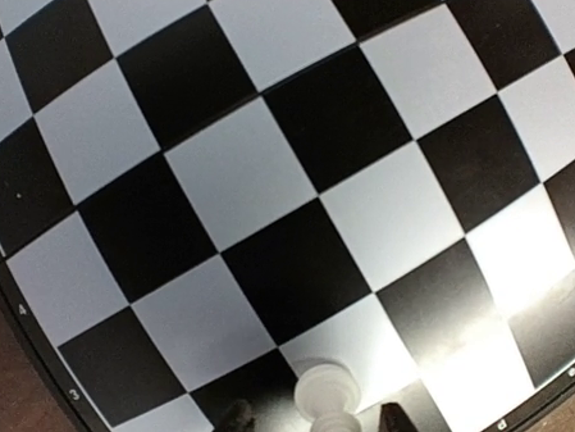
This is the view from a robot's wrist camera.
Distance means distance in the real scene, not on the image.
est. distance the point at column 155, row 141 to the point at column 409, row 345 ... 9.4 centimeters
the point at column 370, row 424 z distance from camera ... 12.2 centimeters
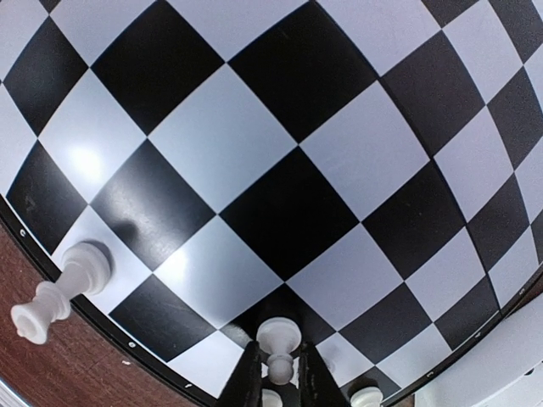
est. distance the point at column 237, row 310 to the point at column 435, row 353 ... 9.8 centimeters
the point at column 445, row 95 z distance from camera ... 8.0 centimeters
